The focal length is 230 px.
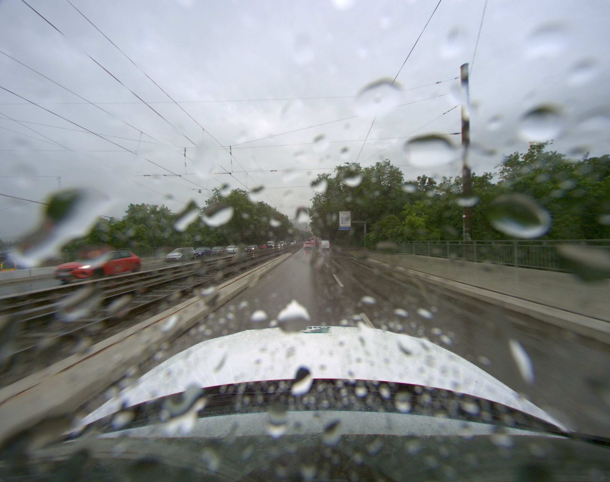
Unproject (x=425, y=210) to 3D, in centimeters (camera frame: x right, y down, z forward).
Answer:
(1356, -327, 2653)

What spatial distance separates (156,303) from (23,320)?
87.4 inches

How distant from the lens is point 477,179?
94.1ft

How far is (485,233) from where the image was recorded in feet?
61.7

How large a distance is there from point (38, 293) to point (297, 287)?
7838 millimetres

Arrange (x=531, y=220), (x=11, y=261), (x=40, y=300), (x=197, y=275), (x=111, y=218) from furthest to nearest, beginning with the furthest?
(x=111, y=218) > (x=531, y=220) > (x=11, y=261) > (x=197, y=275) > (x=40, y=300)

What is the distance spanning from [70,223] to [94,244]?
44.1 feet

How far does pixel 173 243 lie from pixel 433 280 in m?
80.4

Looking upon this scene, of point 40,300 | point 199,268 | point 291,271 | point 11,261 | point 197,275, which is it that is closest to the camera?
point 40,300

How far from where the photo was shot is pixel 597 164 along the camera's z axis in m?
25.6

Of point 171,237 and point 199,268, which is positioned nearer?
point 199,268

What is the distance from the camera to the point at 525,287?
601cm

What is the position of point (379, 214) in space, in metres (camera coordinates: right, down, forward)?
(12.09, -4.25, 39.00)

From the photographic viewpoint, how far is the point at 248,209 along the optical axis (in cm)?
5572

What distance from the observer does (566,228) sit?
60.0ft

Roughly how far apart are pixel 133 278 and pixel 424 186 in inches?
1632

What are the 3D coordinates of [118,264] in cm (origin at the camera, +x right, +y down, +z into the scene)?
(-1064, 136, 1275)

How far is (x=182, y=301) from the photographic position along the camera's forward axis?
5655mm

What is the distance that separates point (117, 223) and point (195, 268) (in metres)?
26.4

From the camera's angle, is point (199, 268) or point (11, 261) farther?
point (11, 261)

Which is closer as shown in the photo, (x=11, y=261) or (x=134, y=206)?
(x=11, y=261)

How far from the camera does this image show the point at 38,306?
5599 mm

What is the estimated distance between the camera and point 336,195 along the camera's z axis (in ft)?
138
